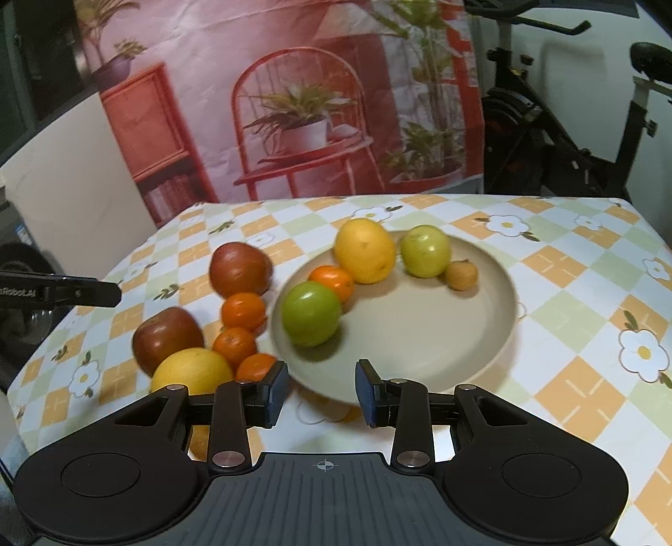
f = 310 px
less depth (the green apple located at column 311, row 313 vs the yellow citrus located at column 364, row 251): The green apple.
